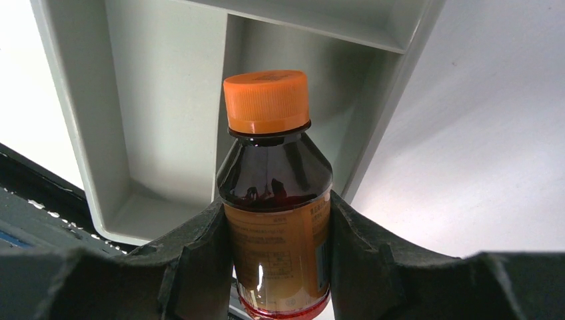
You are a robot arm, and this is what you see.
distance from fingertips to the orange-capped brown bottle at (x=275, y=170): 6 centimeters.
